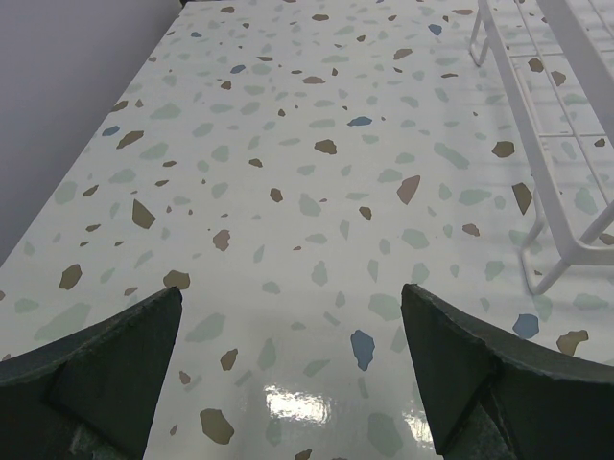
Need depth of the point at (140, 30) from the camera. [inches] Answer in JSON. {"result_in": 16.6}
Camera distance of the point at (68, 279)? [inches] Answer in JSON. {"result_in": 9.7}
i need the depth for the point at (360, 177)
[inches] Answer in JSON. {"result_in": 10.6}
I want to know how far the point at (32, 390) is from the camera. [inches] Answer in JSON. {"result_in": 2.7}
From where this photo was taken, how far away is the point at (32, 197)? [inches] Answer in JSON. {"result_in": 12.1}
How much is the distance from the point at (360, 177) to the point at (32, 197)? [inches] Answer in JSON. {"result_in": 10.7}
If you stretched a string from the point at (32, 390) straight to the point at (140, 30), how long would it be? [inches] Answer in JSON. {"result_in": 18.2}
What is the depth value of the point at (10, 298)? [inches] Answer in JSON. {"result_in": 9.6}
